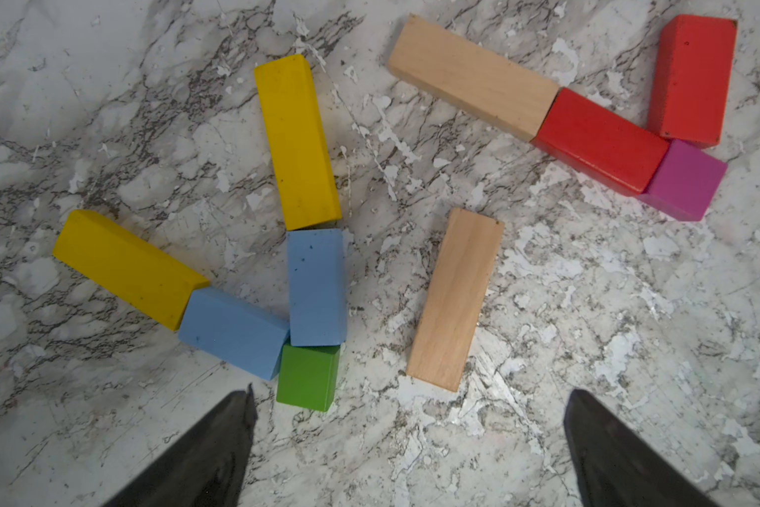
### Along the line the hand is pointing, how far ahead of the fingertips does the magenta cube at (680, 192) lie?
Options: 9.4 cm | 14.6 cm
9.4 cm

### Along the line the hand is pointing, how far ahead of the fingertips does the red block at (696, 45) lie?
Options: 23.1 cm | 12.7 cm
12.7 cm

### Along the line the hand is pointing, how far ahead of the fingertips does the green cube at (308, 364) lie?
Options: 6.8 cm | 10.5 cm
6.8 cm

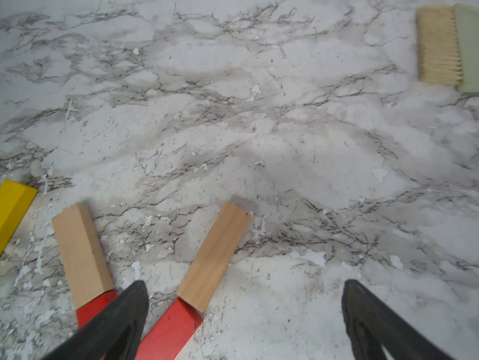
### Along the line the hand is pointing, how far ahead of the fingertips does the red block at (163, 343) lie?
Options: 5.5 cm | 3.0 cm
3.0 cm

